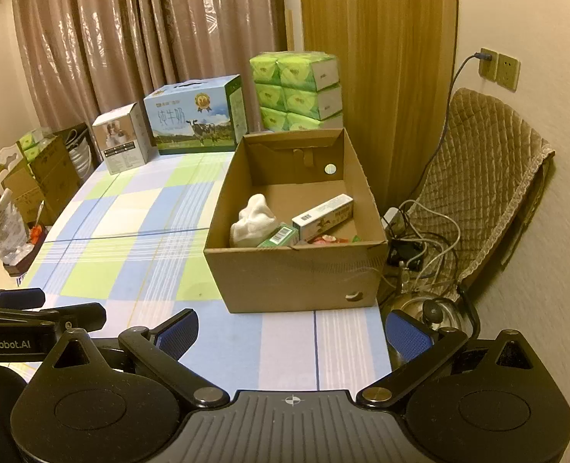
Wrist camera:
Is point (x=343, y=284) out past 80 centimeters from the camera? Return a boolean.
false
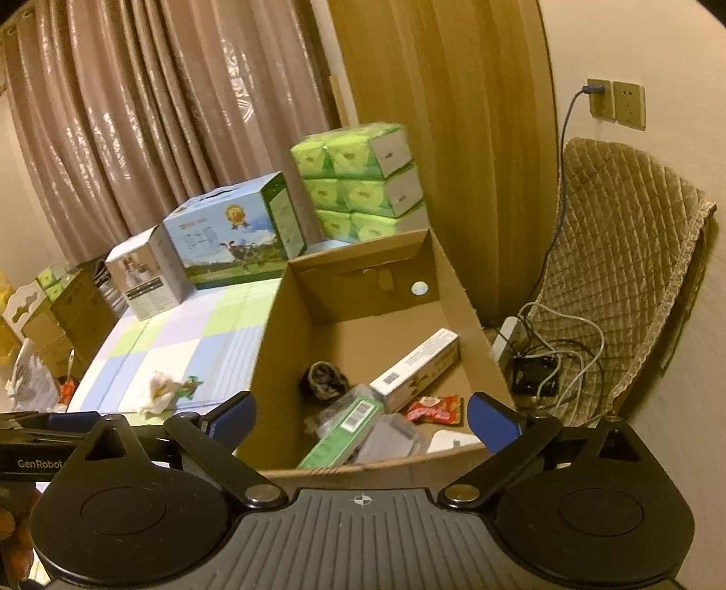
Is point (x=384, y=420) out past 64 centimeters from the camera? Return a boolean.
false
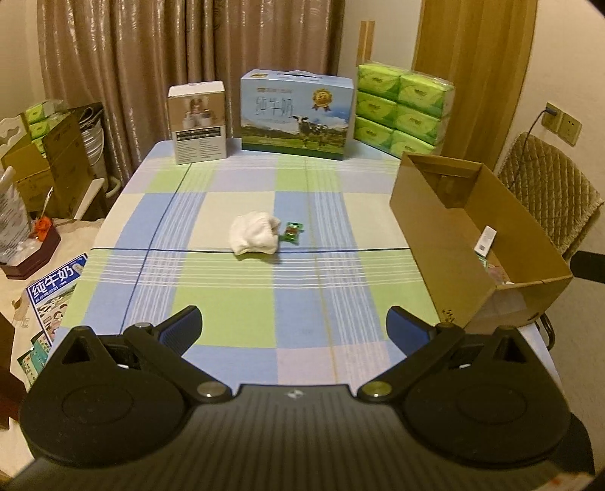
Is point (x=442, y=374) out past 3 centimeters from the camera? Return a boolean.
true
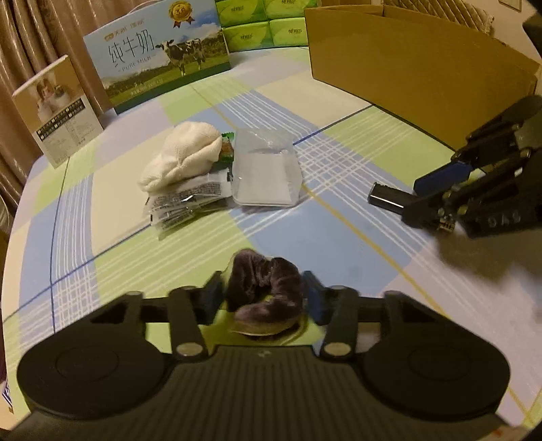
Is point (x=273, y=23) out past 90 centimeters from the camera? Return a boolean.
false
